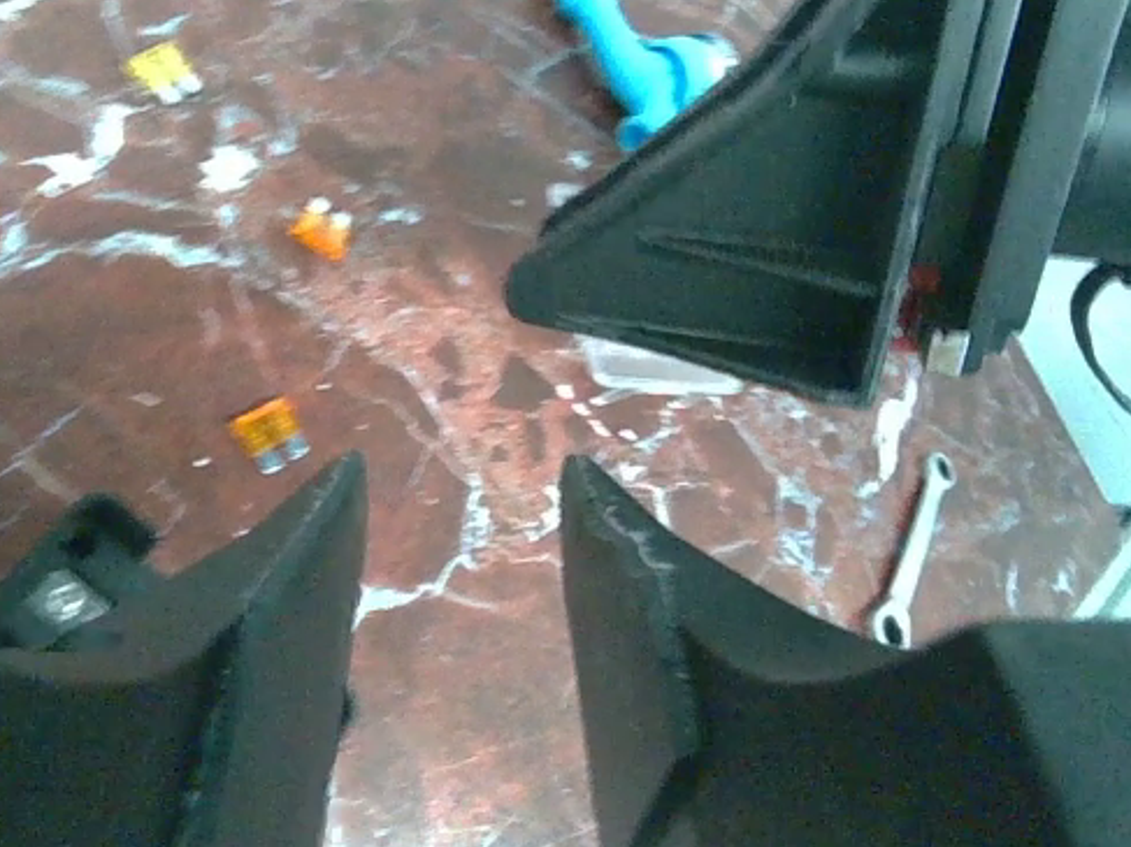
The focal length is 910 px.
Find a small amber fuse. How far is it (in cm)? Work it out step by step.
Pixel: (268, 435)
Opposite edges: (255, 406), (286, 463)
Apparent span = √((286 - 255)² + (463 - 406)²) = 65 px
Physical span ≈ 1.9 cm
Distance from the camera = focal length × physical span / apparent span = 910 × 1.9 / 65 = 26.6 cm
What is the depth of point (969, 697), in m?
0.035
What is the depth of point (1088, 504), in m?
0.560
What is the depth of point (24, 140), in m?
0.265
